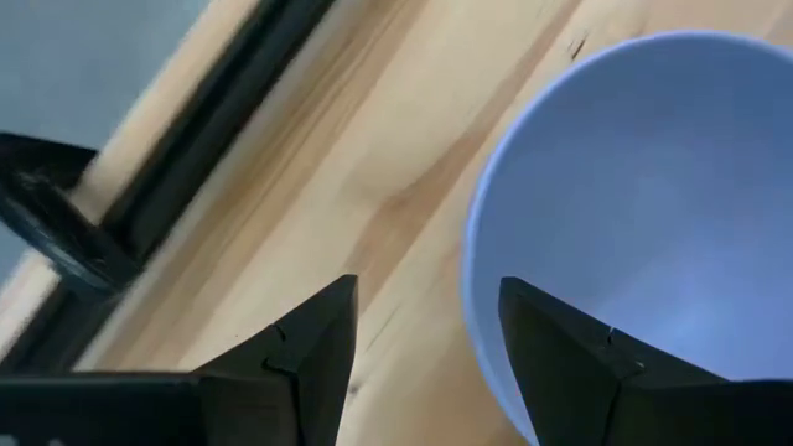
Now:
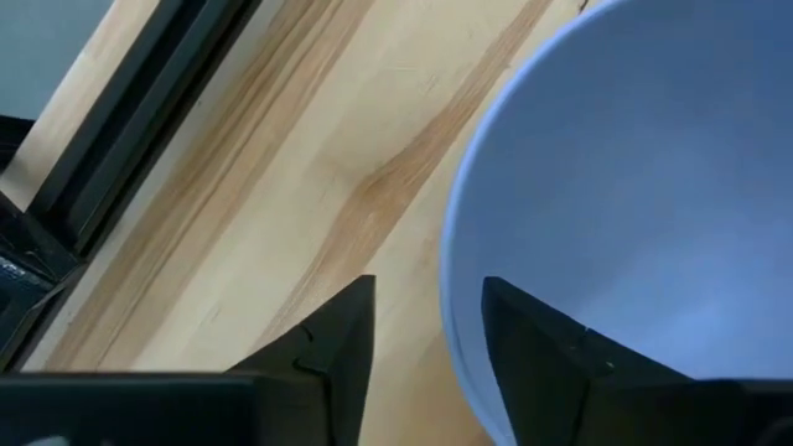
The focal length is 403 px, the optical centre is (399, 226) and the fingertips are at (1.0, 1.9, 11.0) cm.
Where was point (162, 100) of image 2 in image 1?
[217, 134]
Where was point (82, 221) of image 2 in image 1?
[143, 234]
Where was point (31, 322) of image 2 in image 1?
[92, 324]
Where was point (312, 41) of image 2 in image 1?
[346, 81]
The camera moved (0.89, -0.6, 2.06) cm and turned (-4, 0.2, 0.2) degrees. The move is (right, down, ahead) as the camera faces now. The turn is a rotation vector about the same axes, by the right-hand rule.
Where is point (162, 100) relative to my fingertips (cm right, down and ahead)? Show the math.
Match in image 1: (217, 134)
Lens distortion: small
Without the rotation = (217, 134) rotated by (4, -0.2, -0.2) degrees = (212, 104)
Parallax in x = 212 - 162 = 50 px
Pixels from centre = 212 - 399 = -187 px
Depth = (focal length · move right - pixels from centre · move ahead) / parallax = (403 · 0.89 - (-187) · 2.06) / 50 = (358.67 - (-385.22)) / 50 = 743.89 / 50 = 14.9 cm
Right of the camera = (x - centre x) · depth / focal length = (162 - 399) · 14.9 / 403 = -8.8 cm
Down from the camera = (y - centre y) · depth / focal length = (100 - 226) · 14.9 / 403 = -4.7 cm
From the fingertips = (right, down, depth) - fingertips = (-8.8, -4.7, 14.9) - (1.0, 1.9, 11.0) = (-9.8, -6.6, 3.9) cm
If I closed now, would that point be between the fingertips? no
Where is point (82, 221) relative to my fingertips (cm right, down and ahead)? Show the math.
Match in image 1: (143, 234)
Lens distortion: small
Without the rotation = (143, 234) rotated by (4, -0.2, -0.2) degrees = (141, 207)
Parallax in x = 141 - 82 = 59 px
Pixels from centre = 141 - 399 = -258 px
Depth = (focal length · move right - pixels from centre · move ahead) / parallax = (403 · 0.89 - (-258) · 2.06) / 59 = (358.67 - (-531.48)) / 59 = 890.15 / 59 = 15.1 cm
Right of the camera ≈ -12.1 cm
Down from the camera ≈ -0.2 cm
From the fingertips = (right, down, depth) - fingertips = (-12.1, -0.2, 15.1) - (1.0, 1.9, 11.0) = (-13.1, -2.1, 4.1) cm
If I closed now, would that point be between the fingertips? no
